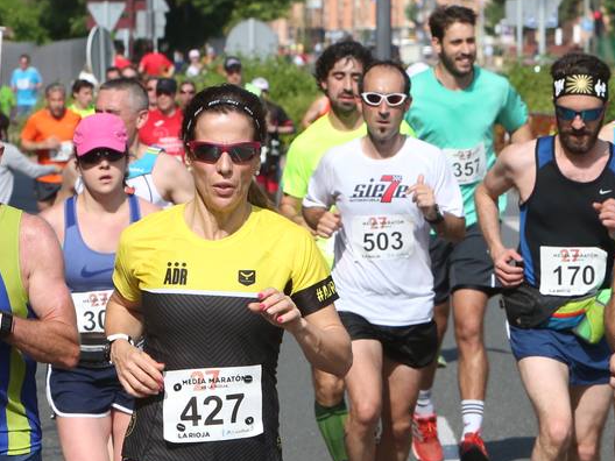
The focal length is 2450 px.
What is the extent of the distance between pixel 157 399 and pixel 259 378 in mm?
253

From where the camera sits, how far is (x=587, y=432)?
9.45m

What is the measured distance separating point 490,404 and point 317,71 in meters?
4.15

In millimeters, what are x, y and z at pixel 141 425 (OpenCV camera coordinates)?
(-407, 479, 5993)

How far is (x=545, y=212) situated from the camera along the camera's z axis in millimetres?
9684

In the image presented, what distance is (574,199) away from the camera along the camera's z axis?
964 centimetres

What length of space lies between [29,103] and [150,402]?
38706 mm

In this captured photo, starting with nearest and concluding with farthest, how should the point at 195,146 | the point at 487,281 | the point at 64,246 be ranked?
the point at 195,146 → the point at 64,246 → the point at 487,281

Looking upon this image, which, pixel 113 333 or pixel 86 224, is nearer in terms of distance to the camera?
pixel 113 333

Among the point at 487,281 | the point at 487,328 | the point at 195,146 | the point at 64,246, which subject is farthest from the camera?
the point at 487,328

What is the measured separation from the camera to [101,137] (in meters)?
8.78

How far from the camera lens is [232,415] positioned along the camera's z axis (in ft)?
19.5

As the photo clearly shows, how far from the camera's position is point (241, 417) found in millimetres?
5943

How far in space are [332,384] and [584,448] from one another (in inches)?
58.4

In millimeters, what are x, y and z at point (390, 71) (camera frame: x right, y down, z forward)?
(341, -652, 10117)

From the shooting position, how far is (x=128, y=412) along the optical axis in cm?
890

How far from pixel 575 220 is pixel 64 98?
2093 cm

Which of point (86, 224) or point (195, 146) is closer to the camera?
point (195, 146)

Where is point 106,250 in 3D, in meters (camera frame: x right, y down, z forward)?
(-0.73, 0.07, 8.91)

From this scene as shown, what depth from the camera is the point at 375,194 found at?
10.4 m

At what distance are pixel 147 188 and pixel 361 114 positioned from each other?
1240 millimetres

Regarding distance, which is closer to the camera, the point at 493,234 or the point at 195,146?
the point at 195,146

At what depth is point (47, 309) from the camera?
672cm
